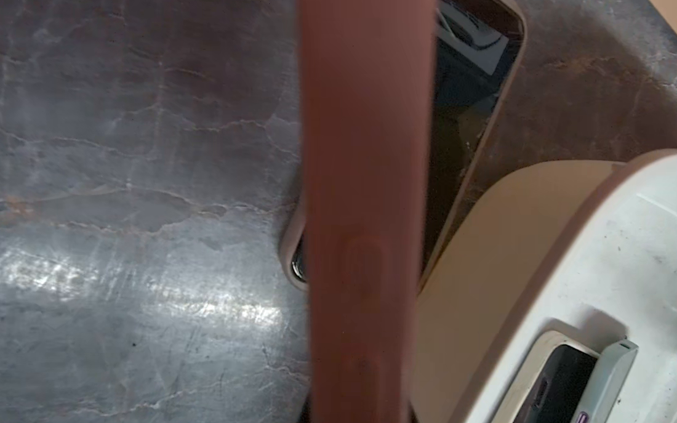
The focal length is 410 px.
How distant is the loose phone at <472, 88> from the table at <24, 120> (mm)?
177 mm
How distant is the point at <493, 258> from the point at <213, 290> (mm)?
122 mm
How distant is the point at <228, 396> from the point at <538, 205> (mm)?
163 mm
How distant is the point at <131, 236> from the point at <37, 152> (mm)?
42 mm
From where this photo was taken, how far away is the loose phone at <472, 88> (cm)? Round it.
19 cm
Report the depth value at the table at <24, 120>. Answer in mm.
141 mm
